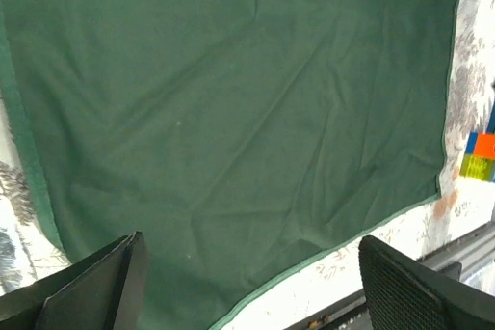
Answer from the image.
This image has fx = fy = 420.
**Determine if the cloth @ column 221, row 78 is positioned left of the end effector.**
yes

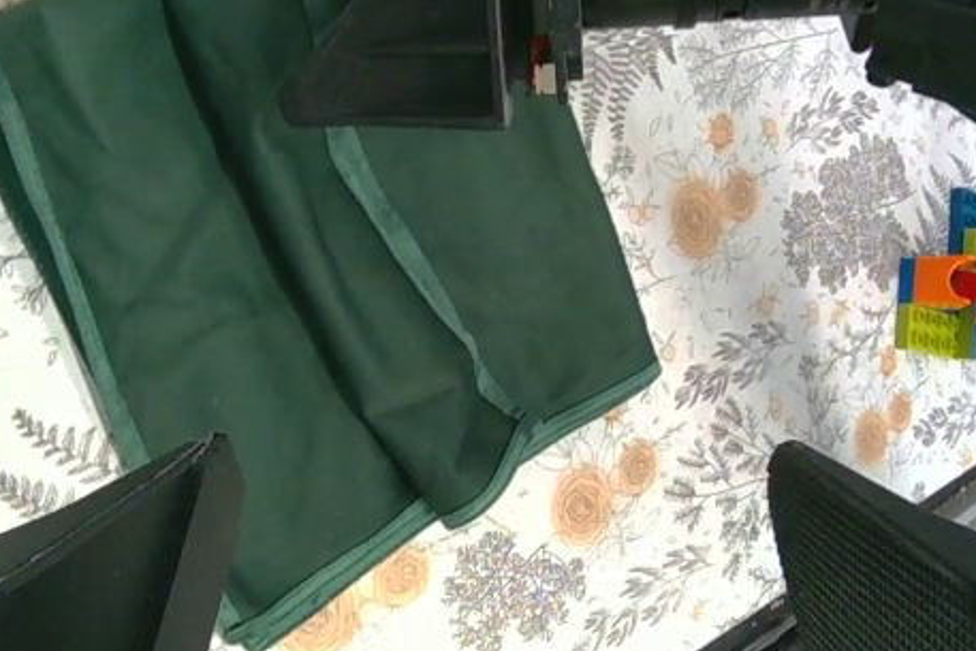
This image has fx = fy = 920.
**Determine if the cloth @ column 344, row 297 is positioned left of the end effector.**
yes

